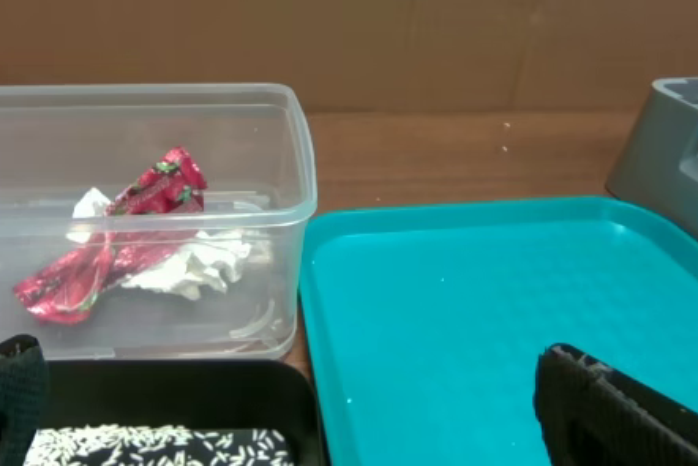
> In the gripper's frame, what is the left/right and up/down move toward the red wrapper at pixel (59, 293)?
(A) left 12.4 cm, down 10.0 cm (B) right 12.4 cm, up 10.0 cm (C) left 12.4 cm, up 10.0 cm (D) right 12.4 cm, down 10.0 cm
(A) left 12.4 cm, down 10.0 cm
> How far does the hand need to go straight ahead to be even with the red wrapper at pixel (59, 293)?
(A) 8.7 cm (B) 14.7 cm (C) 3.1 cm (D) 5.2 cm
(B) 14.7 cm
